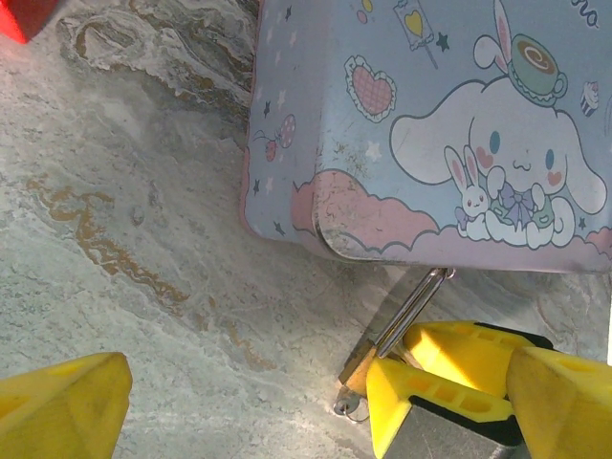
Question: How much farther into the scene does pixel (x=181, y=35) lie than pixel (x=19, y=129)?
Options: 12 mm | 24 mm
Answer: 24 mm

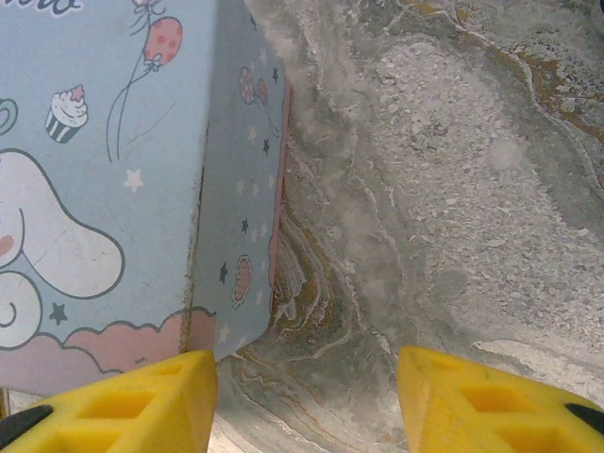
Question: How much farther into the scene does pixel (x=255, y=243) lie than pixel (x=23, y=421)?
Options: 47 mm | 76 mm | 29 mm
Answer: 76 mm

